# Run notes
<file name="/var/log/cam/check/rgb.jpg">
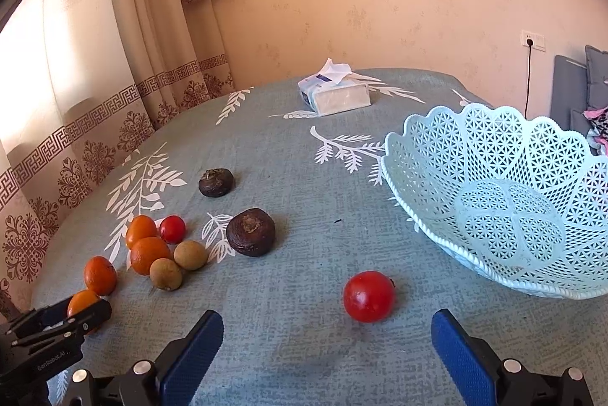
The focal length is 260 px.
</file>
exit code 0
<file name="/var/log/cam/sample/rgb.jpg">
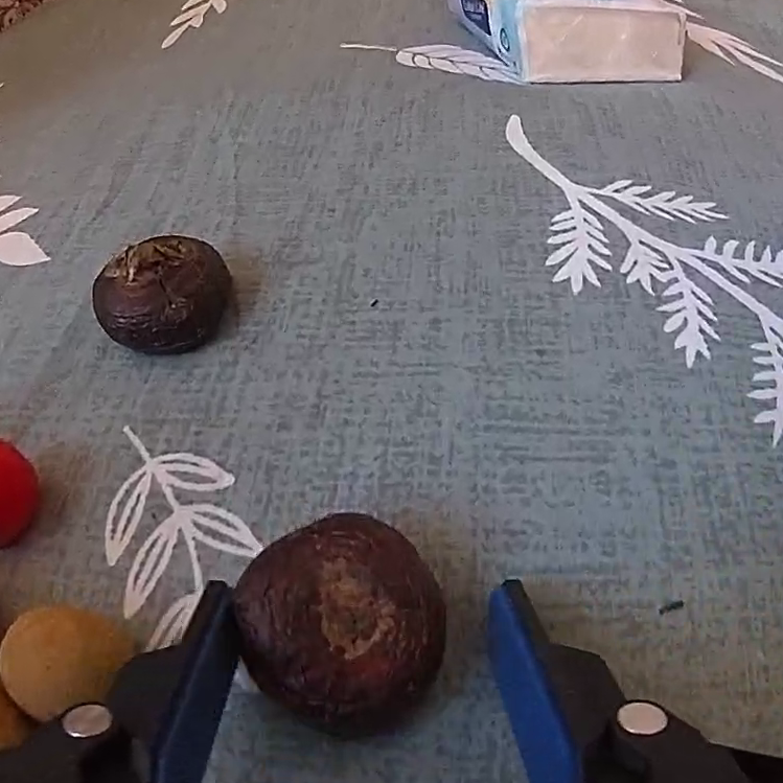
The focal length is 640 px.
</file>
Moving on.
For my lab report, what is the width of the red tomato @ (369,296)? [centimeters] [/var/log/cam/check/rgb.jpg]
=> Approximately 2.9 centimeters.
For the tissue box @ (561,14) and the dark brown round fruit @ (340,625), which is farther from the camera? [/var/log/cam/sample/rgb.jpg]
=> Farther: the tissue box
